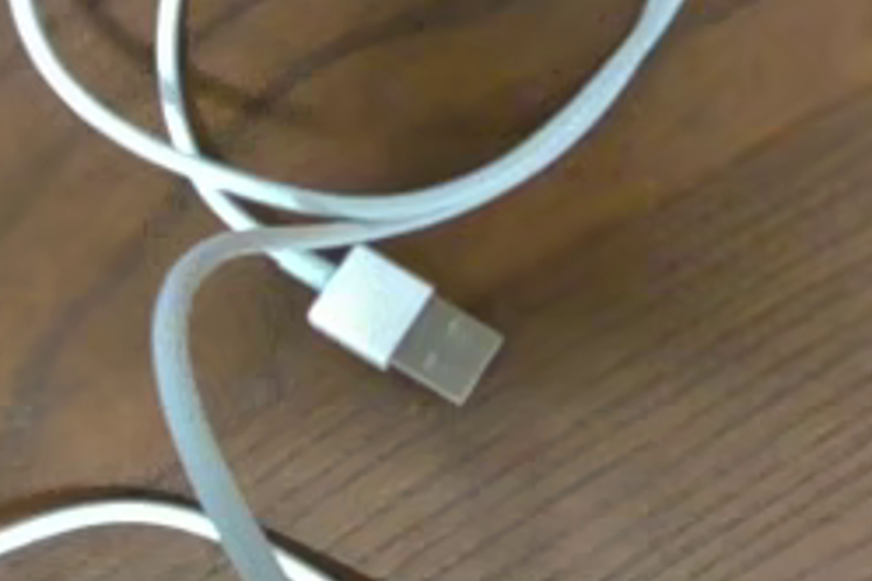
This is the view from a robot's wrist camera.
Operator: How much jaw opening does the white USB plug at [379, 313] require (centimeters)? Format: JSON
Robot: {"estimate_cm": 1.4}
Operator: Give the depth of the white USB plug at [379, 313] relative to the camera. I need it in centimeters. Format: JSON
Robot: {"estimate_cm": 16.8}
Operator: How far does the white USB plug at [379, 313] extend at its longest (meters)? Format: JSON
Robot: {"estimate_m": 0.026}
